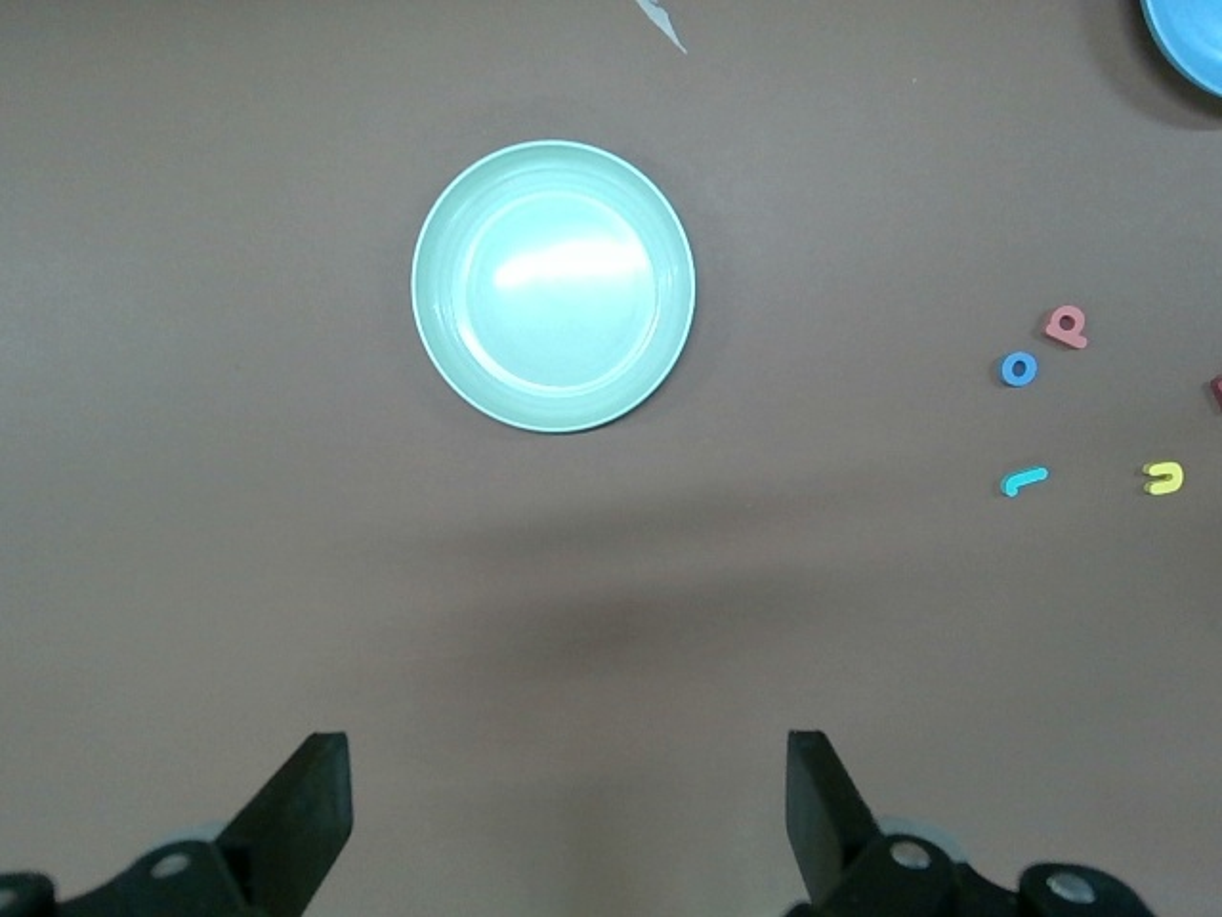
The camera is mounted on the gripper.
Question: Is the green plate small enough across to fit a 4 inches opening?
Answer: No.

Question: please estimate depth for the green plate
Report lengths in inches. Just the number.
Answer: 20.9

